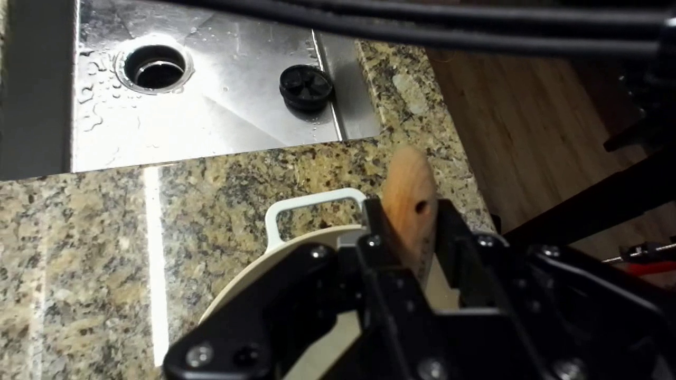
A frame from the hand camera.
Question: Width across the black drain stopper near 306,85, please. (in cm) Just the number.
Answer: 8.5

